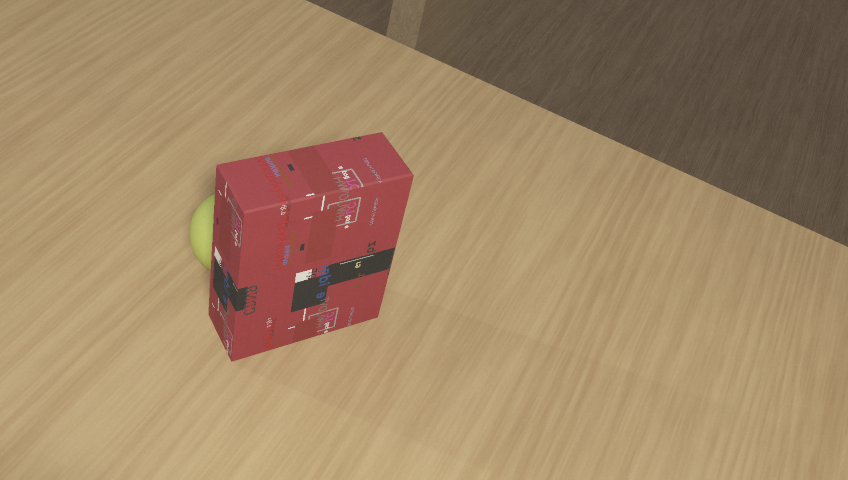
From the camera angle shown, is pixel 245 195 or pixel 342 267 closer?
pixel 245 195

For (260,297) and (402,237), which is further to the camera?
(402,237)

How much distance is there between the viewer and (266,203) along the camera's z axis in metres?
0.34

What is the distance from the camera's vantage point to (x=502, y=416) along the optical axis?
404mm

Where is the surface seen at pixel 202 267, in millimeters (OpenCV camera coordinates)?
(-103, 13, 430)

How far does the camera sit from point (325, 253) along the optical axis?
37.5cm

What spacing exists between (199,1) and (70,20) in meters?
0.08

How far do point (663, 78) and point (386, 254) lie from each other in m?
2.12

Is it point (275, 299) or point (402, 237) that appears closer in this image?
point (275, 299)

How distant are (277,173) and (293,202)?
0.02 m

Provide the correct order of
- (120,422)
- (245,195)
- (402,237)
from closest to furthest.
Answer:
(245,195), (120,422), (402,237)

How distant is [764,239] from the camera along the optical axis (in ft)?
1.73

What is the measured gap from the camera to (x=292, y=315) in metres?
0.39

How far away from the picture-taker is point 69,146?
468mm

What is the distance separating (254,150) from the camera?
494 mm

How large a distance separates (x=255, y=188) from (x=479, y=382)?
14.0cm

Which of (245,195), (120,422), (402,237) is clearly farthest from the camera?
(402,237)

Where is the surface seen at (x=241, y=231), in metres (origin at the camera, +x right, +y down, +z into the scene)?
(-0.067, -0.003, 0.341)

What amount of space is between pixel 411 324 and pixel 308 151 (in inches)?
4.23

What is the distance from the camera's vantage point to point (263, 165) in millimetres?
353

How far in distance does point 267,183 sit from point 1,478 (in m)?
0.14

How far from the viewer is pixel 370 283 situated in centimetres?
40.6

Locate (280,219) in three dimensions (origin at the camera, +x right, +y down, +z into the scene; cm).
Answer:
(-5.4, -0.8, 34.6)
